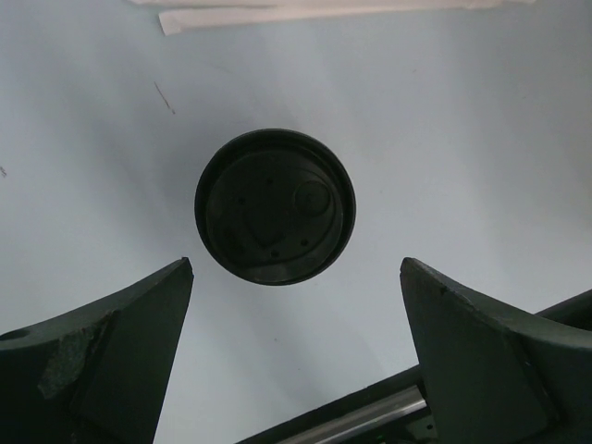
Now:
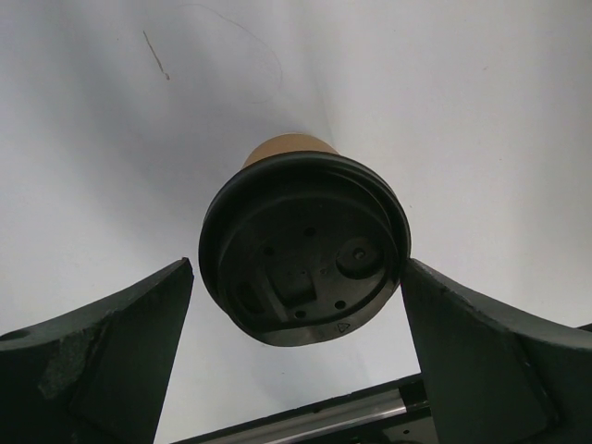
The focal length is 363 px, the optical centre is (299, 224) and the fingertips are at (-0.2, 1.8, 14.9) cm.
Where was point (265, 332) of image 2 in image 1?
[249, 268]
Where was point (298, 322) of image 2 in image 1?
[274, 260]
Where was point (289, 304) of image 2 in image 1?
[265, 245]
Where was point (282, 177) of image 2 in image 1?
[246, 146]
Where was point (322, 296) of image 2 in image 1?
[289, 235]
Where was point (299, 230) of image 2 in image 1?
[261, 180]
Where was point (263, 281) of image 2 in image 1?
[241, 226]
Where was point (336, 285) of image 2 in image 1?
[298, 225]
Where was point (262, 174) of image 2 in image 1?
[232, 146]
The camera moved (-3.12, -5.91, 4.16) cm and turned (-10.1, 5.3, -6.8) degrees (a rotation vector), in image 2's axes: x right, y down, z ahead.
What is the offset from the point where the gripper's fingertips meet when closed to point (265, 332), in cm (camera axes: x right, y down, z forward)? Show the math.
In image 1: (249, 268)
Lens distortion: small
With the camera's turn undone = (249, 268) rotated by (10.1, -5.3, 6.8) degrees = (213, 196)
Disparity in y = 196 - 332 = -136 px
Pixels from centre = 196 - 224 = -28 px
Depth = (focal length * move down - pixels from centre * move ahead) / disparity = (363 * (-5.91) - (-28) * 4.16) / (-136) = (-2145.33 - (-116.48)) / (-136) = -2028.85 / (-136) = 14.9 cm
Right of the camera = (x - centre x) * depth / focal length = (265 - 299) * 14.9 / 363 = -1.4 cm
Down from the camera = (y - centre y) * depth / focal length = (332 - 224) * 14.9 / 363 = 4.4 cm
From the fingertips = (right, down, depth) - fingertips = (-1.4, 4.4, 14.9) - (-0.2, 1.8, 14.9) = (-1.2, 2.6, 0.0) cm
Would closing now pinch that exact spot? maybe
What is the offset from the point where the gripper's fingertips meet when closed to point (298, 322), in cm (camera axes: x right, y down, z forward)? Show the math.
In image 1: (274, 260)
Lens distortion: small
With the camera's turn undone = (274, 260) rotated by (10.1, -5.3, 6.8) degrees = (240, 191)
Disparity in y = 191 - 322 = -131 px
Pixels from centre = 191 - 224 = -33 px
Depth = (focal length * move down - pixels from centre * move ahead) / disparity = (363 * (-5.91) - (-33) * 4.16) / (-131) = (-2145.33 - (-137.28)) / (-131) = -2008.05 / (-131) = 15.3 cm
Right of the camera = (x - centre x) * depth / focal length = (298 - 299) * 15.3 / 363 = 0.0 cm
Down from the camera = (y - centre y) * depth / focal length = (322 - 224) * 15.3 / 363 = 4.1 cm
From the fingertips = (right, down, depth) - fingertips = (0.0, 4.1, 15.3) - (-0.2, 1.8, 14.9) = (0.2, 2.3, 0.4) cm
Would closing now pinch that exact spot? maybe
